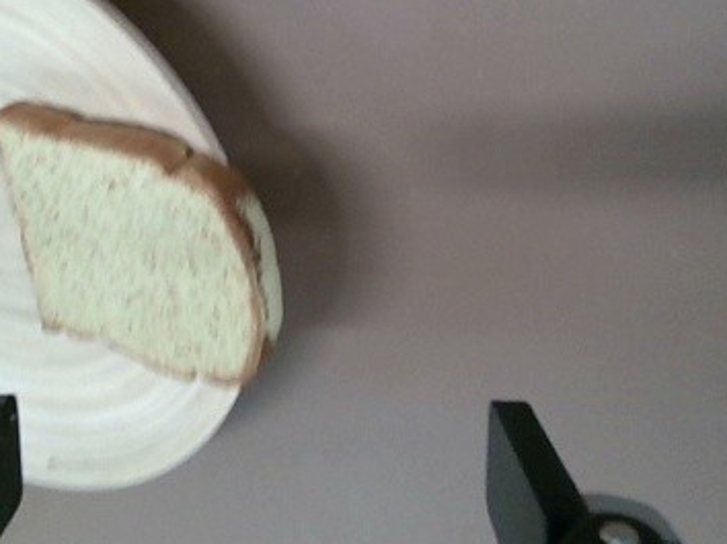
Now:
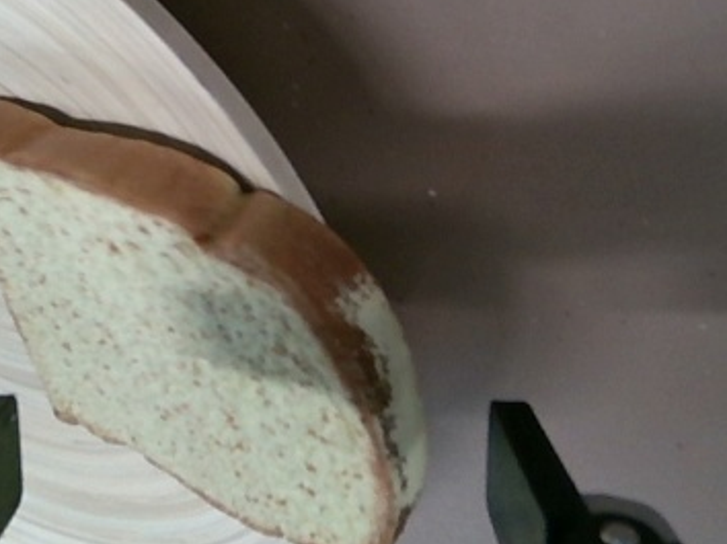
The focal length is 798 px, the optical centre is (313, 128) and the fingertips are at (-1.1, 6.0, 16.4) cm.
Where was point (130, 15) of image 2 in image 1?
[128, 46]
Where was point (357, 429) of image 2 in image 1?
[242, 275]
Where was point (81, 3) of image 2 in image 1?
[97, 40]
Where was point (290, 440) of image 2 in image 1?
[205, 297]
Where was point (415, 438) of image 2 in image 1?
[274, 289]
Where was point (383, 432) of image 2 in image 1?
[256, 277]
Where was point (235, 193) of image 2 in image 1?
[184, 154]
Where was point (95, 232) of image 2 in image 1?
[101, 176]
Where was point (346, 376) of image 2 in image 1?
[238, 243]
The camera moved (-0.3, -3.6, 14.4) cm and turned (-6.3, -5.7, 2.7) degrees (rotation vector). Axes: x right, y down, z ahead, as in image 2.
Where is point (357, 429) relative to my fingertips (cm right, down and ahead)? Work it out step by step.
Match in image 1: (242, 275)
Lens distortion: small
Corrected for the turn = (242, 275) rotated by (6.3, 5.7, -2.7) degrees = (327, 187)
Parallax in y = 187 − 429 = -242 px
Pixels from centre = 187 − 128 = 59 px
Depth = (focal length × move down − pixels from centre × move ahead) ÷ parallax = (798 × (-3.6) − 59 × 14.4) ÷ (-242) = (-2872.8 − 849.6) ÷ (-242) = -3722.4 ÷ (-242) = 15.4 cm
Right of the camera = (x − centre x) × depth ÷ focal length = (357 − 313) × 15.4 ÷ 798 = 0.8 cm
Down from the camera = (y − centre y) × depth ÷ focal length = (429 − 128) × 15.4 ÷ 798 = 5.8 cm
From the fingertips = (right, down, depth) − fingertips = (0.8, 5.8, 15.4) − (-1.1, 6.0, 16.4) = (1.9, -0.2, -1.0) cm
Between the fingers? yes
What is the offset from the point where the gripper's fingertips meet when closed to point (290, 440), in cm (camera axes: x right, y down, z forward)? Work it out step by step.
Match in image 1: (205, 297)
Lens distortion: small
Corrected for the turn = (205, 297) rotated by (6.3, 5.7, -2.7) degrees = (292, 209)
Parallax in y = 209 − 440 = -231 px
Pixels from centre = 209 − 128 = 81 px
Depth = (focal length × move down − pixels from centre × move ahead) ÷ parallax = (798 × (-3.6) − 81 × 14.4) ÷ (-231) = (-2872.8 − 1166.4) ÷ (-231) = -4039.2 ÷ (-231) = 17.5 cm
Right of the camera = (x − centre x) × depth ÷ focal length = (290 − 313) × 17.5 ÷ 798 = -0.5 cm
Down from the camera = (y − centre y) × depth ÷ focal length = (440 − 128) × 17.5 ÷ 798 = 6.8 cm
From the fingertips = (right, down, depth) − fingertips = (-0.5, 6.8, 17.5) − (-1.1, 6.0, 16.4) = (0.6, 0.8, 1.1) cm
Between the fingers? maybe
